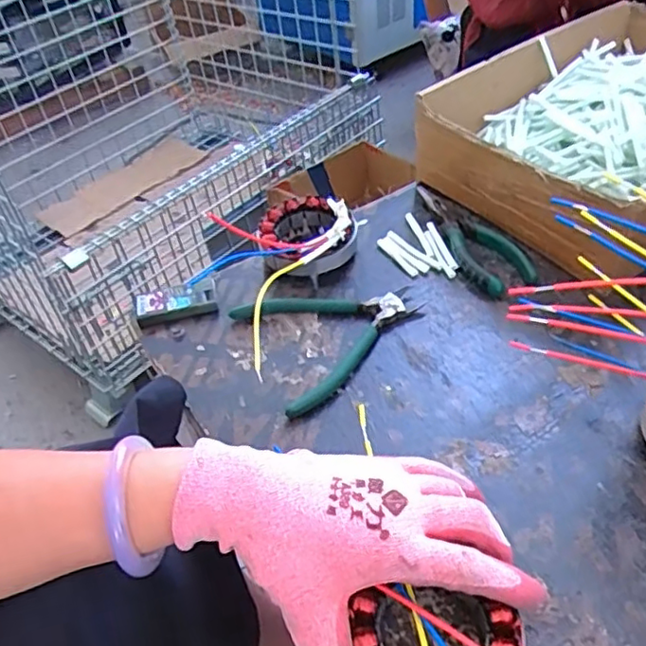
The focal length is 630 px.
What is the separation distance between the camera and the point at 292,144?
1.242 metres

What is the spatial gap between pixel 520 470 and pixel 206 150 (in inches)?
58.30

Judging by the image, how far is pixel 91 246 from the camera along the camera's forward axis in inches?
38.68

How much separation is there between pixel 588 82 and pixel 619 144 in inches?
4.02

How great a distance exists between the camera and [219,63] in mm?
1719

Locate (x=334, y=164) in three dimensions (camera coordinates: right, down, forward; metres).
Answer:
(0.023, -0.304, 1.204)

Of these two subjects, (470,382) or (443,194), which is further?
(443,194)

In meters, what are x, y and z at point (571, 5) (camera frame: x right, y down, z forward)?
(0.321, -0.410, 0.808)

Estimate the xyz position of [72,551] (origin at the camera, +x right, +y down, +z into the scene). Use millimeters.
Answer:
(-124, 113, 309)

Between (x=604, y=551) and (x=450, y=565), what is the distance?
123 millimetres

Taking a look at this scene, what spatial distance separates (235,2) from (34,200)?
68.6 cm

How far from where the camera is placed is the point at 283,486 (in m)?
0.300

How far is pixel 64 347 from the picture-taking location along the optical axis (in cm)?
115.6

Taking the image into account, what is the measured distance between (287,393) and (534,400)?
176 mm

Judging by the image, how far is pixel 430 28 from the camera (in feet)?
3.722

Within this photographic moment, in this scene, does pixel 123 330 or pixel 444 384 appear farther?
pixel 123 330

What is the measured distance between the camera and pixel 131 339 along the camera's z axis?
110.8 centimetres

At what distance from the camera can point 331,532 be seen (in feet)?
0.947

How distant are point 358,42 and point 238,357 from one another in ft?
5.652

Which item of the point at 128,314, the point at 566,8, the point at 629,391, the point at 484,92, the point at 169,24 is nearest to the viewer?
the point at 629,391

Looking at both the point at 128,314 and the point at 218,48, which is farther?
the point at 218,48

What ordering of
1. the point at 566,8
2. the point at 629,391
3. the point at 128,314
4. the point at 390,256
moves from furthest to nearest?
1. the point at 128,314
2. the point at 566,8
3. the point at 390,256
4. the point at 629,391

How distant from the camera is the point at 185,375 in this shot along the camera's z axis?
1.578 ft
